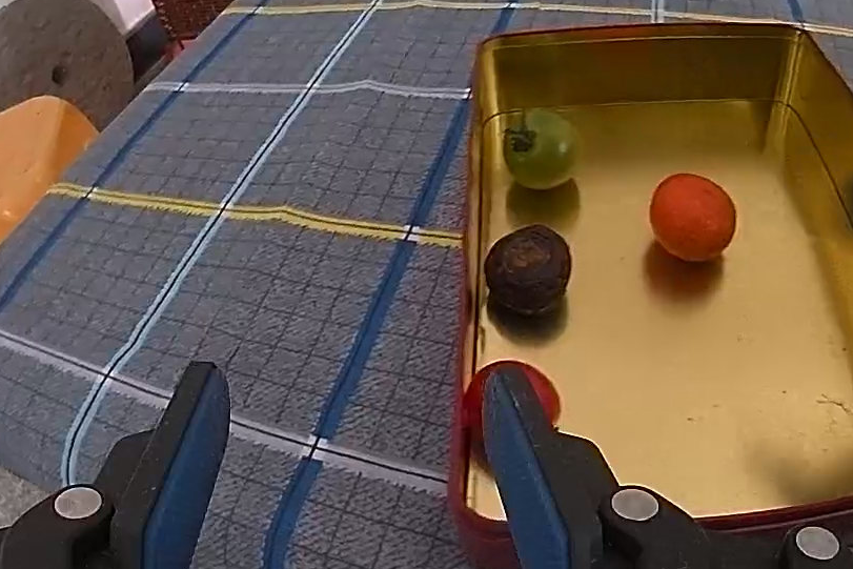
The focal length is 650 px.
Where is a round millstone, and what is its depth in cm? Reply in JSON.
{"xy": [51, 62], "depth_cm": 147.4}
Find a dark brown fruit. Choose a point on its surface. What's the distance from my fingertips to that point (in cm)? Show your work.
Where the fingertips would meet: at (350, 377), depth ≈ 13.1 cm
Dark brown fruit: at (526, 269), depth ≈ 23.2 cm
Ahead = object depth − fingertip depth = 23.2 − 13.1 = 10.1 cm
Right of the fingertips ≈ 6.5 cm
Down from the fingertips ≈ -1.3 cm
Total distance = √(ahead² + right² + down²) = √(10.1² + 6.5² + (-1.3)²) = 12.1 cm
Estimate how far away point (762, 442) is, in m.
0.179
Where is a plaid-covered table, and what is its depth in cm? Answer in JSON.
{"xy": [245, 151], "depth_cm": 36.9}
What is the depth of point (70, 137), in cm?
82.4
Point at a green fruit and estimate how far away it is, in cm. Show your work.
Pixel: (542, 148)
Opposite edges: (539, 108), (539, 190)
Apparent size = 190 − 108 = 82 px
Physical size ≈ 3.6 cm
Distance = focal length × physical size ÷ apparent size = 650 × 3.6 ÷ 82 = 28.5 cm
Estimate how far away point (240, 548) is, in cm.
20.5
